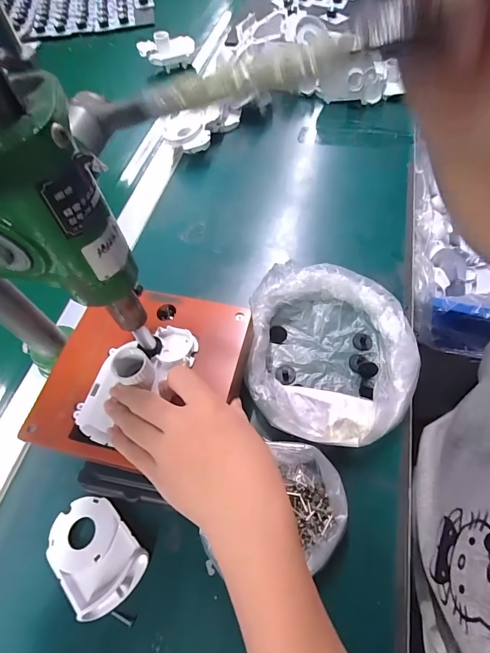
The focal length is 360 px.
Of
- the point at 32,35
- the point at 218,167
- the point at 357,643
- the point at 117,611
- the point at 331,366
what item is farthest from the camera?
the point at 32,35

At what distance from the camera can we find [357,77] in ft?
1.85

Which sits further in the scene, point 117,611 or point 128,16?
point 128,16

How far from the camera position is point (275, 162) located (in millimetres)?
525

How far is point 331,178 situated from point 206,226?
0.660 ft

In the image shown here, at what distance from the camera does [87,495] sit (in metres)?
0.32

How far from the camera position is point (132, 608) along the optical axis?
0.913 ft

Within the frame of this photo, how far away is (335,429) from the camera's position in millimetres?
306

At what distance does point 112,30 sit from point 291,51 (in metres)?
0.44

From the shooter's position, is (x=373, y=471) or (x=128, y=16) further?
(x=128, y=16)

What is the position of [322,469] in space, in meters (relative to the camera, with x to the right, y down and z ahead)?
(0.065, 0.119, 0.293)

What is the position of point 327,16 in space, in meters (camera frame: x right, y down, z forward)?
(0.170, -0.637, 0.728)

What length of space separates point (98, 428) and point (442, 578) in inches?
10.19

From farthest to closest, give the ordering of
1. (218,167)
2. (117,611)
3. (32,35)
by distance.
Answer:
(32,35)
(218,167)
(117,611)

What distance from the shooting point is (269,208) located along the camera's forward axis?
481 mm

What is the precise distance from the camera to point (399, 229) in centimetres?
45.4

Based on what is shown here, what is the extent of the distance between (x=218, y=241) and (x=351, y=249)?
0.555 ft

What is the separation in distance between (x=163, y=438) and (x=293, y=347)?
0.18 meters

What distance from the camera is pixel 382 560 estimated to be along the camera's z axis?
281 mm

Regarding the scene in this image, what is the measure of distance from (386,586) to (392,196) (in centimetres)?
45.0

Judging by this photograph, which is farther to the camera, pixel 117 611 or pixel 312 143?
pixel 312 143

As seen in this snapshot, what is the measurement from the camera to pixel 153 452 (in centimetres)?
23.8

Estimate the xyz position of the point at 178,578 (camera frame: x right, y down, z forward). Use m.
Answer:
(-0.051, 0.198, 0.283)
